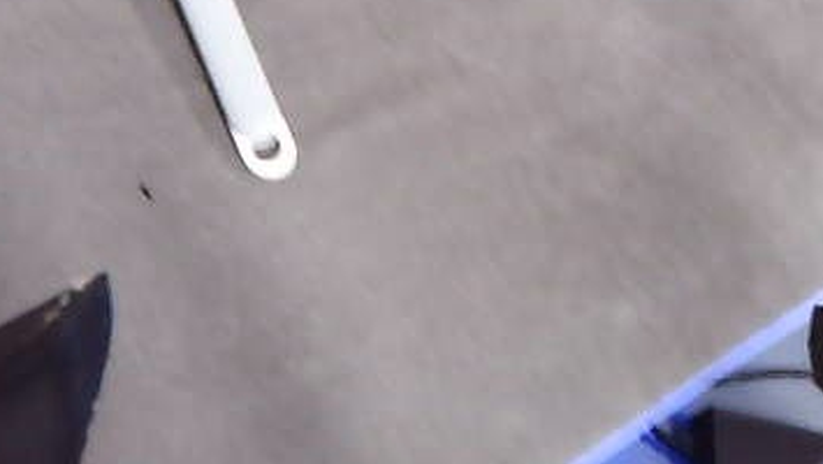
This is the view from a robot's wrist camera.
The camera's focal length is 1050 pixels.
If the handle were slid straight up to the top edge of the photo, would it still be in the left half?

Yes

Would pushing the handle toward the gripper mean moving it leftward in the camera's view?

No

